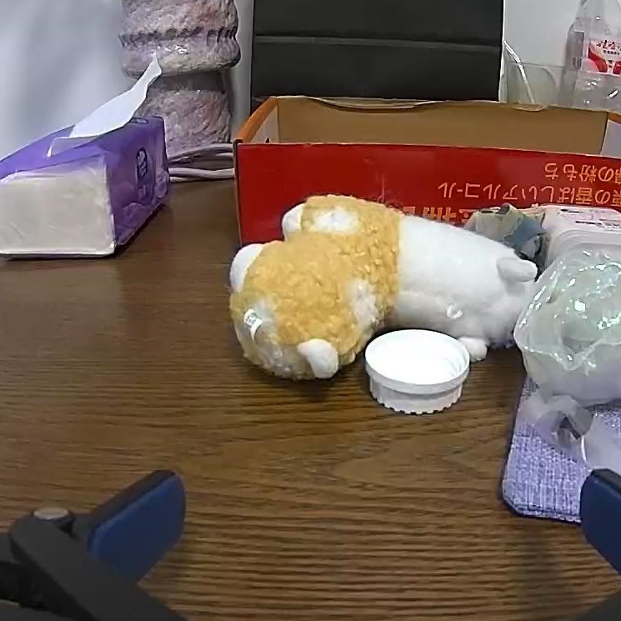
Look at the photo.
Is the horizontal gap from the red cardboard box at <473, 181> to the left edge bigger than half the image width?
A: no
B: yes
B: yes
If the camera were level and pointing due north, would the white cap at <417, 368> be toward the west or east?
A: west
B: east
B: east
